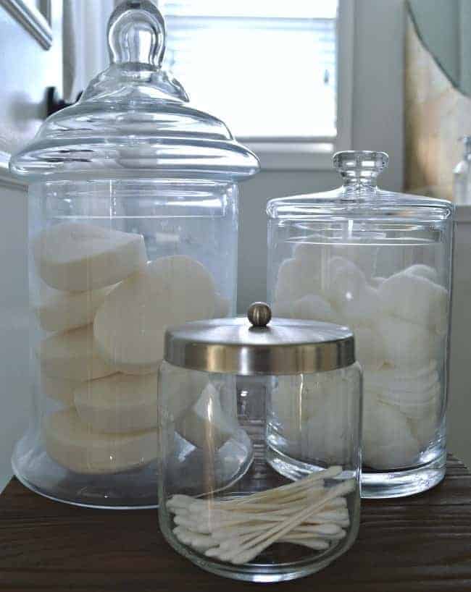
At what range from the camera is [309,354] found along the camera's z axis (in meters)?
0.43

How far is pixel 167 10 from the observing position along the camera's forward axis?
160cm

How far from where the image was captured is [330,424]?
538mm

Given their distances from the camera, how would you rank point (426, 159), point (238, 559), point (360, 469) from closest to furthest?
point (238, 559)
point (360, 469)
point (426, 159)

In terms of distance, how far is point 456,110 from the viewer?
4.72 feet

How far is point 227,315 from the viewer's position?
62 centimetres

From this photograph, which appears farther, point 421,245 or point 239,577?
point 421,245

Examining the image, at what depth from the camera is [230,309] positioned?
637mm

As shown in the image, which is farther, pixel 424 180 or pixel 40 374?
pixel 424 180

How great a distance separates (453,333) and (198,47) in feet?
2.90

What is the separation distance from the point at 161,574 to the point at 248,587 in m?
0.06

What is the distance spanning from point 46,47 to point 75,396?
664mm

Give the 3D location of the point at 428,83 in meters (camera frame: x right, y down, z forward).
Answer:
(0.42, -0.47, 1.48)

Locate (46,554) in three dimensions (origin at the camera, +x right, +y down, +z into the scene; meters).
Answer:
(-0.13, 0.18, 0.48)

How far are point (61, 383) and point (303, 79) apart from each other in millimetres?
1232

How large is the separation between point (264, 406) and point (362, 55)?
1.16 metres

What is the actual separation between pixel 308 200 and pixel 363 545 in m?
0.29

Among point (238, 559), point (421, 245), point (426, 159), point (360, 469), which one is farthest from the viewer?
point (426, 159)

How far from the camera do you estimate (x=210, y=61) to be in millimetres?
1619

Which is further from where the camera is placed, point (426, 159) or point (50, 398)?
point (426, 159)

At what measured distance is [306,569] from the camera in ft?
1.46

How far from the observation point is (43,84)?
102cm

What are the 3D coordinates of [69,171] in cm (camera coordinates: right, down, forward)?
(-14, -11, 57)
